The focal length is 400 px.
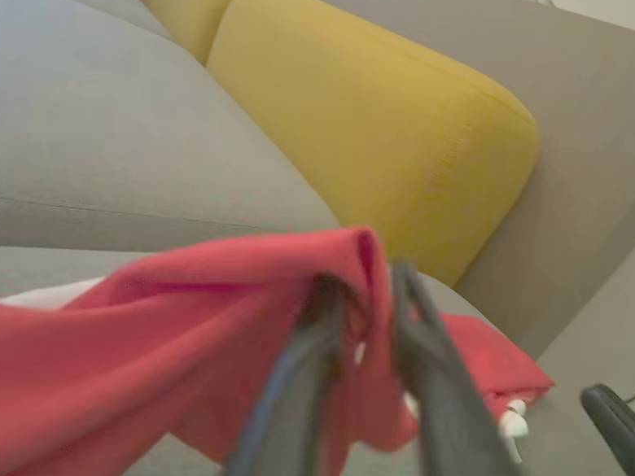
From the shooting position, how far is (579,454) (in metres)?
0.37

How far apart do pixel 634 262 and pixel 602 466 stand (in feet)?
2.19

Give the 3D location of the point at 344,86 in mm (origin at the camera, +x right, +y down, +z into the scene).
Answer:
(57, -317, 832)

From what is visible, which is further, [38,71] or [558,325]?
[558,325]

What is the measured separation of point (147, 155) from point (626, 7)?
1.16 metres

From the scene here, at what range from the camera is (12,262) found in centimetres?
30.3

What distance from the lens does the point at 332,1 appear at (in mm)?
1443

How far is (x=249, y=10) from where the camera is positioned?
4.116ft

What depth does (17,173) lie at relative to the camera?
1.423 feet

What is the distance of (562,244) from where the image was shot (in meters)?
0.75

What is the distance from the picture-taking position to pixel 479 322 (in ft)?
1.53

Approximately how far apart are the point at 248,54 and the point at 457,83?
2.475 feet

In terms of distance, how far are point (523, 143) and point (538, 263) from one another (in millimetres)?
254

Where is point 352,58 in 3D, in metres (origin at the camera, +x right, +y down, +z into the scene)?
(0.073, -0.382, 0.841)

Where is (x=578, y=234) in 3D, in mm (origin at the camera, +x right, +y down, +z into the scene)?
(512, -7, 726)

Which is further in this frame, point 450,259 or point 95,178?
point 450,259

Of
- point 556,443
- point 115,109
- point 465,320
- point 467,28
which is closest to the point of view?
point 556,443

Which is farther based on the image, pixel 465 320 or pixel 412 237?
pixel 412 237

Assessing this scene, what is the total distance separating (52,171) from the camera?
0.46 m

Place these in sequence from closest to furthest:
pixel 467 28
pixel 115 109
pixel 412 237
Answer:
pixel 115 109, pixel 412 237, pixel 467 28

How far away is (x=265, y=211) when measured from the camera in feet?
1.99

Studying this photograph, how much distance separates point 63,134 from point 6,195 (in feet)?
0.40

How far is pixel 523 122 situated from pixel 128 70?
76.7 centimetres
